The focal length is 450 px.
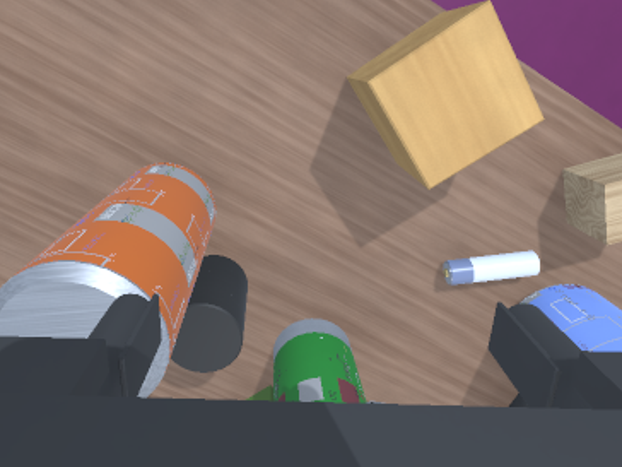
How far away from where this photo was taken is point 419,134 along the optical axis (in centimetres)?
19.3

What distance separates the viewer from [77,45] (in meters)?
0.215

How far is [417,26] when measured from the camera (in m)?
0.228

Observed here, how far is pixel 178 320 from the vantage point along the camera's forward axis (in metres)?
0.145

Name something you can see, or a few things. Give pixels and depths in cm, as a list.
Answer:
- battery (491, 267): 26.6 cm
- can (117, 260): 12.7 cm
- cylinder (212, 317): 21.2 cm
- cube (446, 93): 18.8 cm
- block (621, 197): 23.5 cm

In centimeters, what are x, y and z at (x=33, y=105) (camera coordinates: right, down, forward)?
(-14.5, -6.6, 22.3)

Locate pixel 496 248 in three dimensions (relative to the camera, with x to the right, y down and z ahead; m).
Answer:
(0.108, 0.009, 0.277)

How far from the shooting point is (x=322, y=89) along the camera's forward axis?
23.4 centimetres

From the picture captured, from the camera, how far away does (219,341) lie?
0.217m

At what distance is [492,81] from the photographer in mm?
188

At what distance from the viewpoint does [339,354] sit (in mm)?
255
